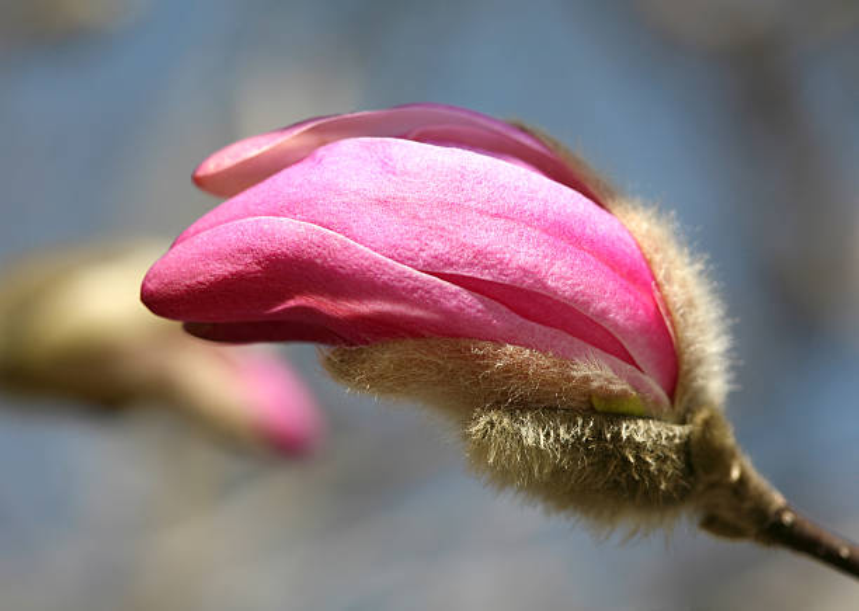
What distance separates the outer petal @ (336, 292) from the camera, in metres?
Looks like 0.129 m.

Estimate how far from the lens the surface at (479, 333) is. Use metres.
Maybe 0.131 m.

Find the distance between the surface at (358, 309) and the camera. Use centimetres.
Estimated at 13.0 cm.

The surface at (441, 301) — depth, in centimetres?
It's 12.9 cm away.

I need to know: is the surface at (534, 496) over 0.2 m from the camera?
no

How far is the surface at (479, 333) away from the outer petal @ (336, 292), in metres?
roughly 0.012 m

